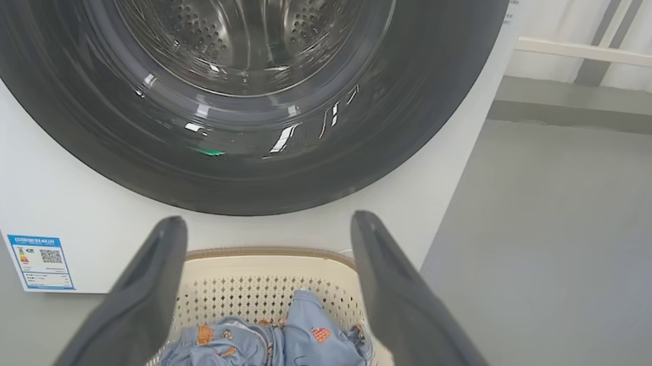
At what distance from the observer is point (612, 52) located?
4.575ft

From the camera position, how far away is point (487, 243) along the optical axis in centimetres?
87.6

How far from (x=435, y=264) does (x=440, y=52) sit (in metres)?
0.48

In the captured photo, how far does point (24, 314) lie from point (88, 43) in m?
0.42

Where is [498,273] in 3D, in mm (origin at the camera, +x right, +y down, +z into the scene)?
(310, 163, 811)

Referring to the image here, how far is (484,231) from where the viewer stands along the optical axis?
0.91 meters

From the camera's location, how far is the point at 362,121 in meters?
0.46

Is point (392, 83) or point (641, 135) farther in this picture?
point (641, 135)

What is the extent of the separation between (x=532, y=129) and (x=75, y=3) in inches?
53.06

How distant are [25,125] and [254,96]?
0.25 metres

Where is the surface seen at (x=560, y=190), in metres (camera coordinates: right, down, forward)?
(0.568, 0.016, 1.089)

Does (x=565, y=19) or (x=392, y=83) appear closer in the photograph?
(x=392, y=83)

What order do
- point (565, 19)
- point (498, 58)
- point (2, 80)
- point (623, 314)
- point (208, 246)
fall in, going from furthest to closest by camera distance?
point (565, 19) → point (623, 314) → point (208, 246) → point (498, 58) → point (2, 80)

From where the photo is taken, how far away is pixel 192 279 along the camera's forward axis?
551 millimetres

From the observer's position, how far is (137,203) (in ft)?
1.63

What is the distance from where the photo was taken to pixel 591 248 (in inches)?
36.20

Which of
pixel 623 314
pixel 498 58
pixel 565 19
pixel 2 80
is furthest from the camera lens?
pixel 565 19

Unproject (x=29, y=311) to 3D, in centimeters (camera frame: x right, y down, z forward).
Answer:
(-42.2, 18.6, 56.6)

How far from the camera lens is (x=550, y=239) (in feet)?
3.02

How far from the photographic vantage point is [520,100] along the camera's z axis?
140.3 cm

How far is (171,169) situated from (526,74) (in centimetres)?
143.7

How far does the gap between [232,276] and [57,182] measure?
9.95 inches

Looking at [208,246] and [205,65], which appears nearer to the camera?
[205,65]
